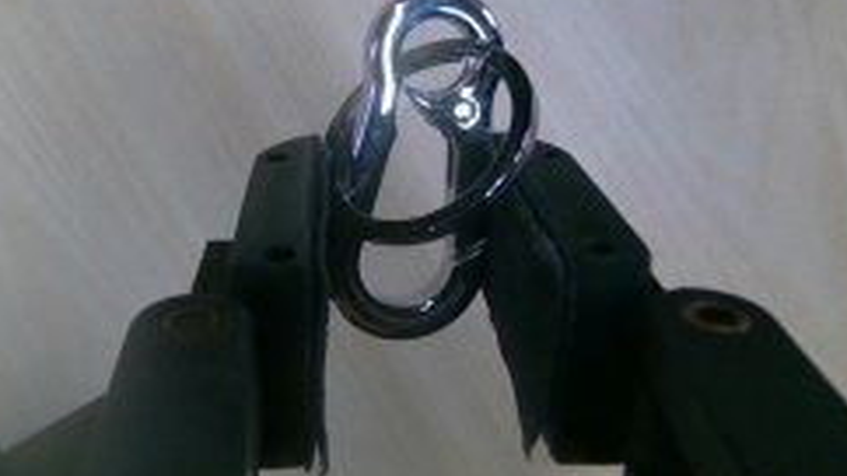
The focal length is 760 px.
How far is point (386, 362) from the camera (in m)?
0.195
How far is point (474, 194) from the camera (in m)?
0.100
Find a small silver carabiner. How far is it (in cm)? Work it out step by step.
Position in the image: (484, 159)
Edge pixels: (359, 328), (482, 0)
Size in pixels = √((482 − 359)² + (328 − 0)²) = 350 px
True size ≈ 5.0 cm
Depth = focal length × true size ÷ size in pixels = 760 × 5.0 ÷ 350 = 10.9 cm
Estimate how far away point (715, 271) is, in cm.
18.9
